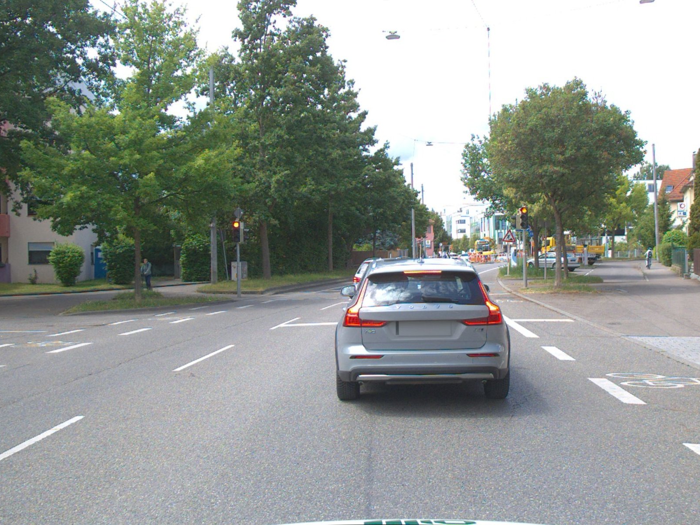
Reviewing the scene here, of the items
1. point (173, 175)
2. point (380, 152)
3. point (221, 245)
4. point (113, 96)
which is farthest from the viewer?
point (380, 152)

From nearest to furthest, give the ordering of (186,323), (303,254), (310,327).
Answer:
(310,327), (186,323), (303,254)

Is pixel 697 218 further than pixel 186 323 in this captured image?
Yes

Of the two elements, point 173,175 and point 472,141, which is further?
point 472,141

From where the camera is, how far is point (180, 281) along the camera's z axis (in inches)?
1819

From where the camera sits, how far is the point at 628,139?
2399 cm

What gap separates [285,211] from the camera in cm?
4427

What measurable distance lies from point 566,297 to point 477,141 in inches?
810

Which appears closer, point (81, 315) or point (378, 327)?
point (378, 327)

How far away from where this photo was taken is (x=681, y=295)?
21.9m

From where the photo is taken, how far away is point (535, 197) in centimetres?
3248

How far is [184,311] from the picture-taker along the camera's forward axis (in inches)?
979

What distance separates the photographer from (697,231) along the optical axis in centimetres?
4056

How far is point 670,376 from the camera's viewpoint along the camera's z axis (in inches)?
351

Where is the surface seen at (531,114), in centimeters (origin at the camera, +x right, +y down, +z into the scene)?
(652, -507, 2511)

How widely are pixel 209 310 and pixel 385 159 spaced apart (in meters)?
29.4

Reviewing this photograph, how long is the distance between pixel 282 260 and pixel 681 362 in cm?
4364

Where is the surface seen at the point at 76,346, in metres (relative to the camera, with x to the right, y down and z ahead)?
(-5.53, 1.62, 14.61)

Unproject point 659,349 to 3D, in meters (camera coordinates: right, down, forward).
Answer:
(5.04, 1.35, 11.29)

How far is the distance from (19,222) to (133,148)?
850 inches

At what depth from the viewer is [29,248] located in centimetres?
4231

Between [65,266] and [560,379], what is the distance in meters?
36.1

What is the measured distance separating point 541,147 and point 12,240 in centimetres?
3186
